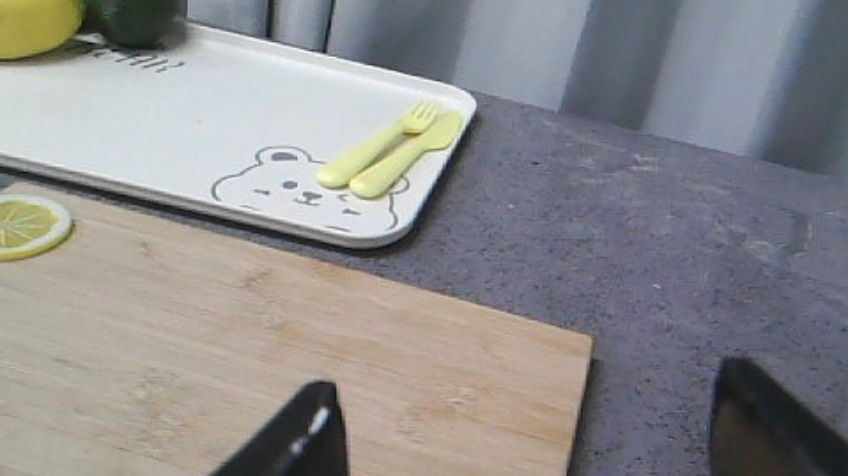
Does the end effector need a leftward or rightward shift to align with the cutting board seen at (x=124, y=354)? left
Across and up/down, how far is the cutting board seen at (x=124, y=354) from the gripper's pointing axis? left by 17.3 centimetres, down by 12.4 centimetres
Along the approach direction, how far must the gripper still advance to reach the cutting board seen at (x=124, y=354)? 22.9 centimetres
